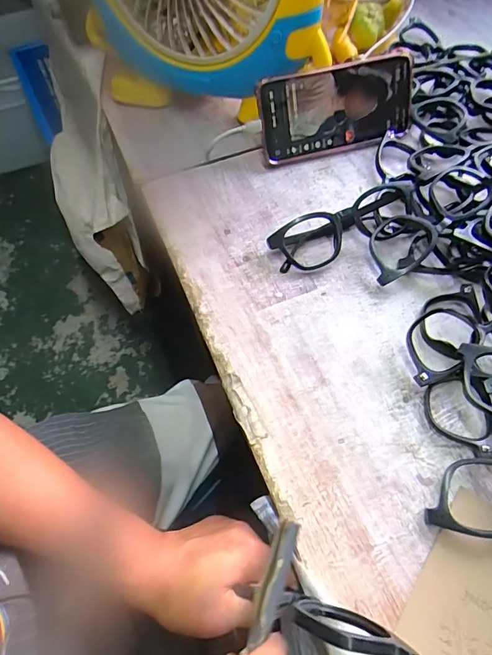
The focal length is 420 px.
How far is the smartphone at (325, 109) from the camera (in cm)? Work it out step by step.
Opposite edges: (261, 125), (411, 93)
Actual size across the line of sight ≈ 15.8 cm
Apparent size = √((411 − 261)² + (125 − 93)²) = 153 px
Depth = focal length × actual size ÷ apparent size = 420 × 15.8 ÷ 153 = 43.4 cm
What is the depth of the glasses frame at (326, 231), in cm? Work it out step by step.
Opposite edges: (281, 252), (413, 186)
Actual size across the line of sight ≈ 13.4 cm
Apparent size = √((413 − 281)² + (252 − 186)²) = 148 px
Depth = focal length × actual size ÷ apparent size = 420 × 13.4 ÷ 148 = 38.0 cm
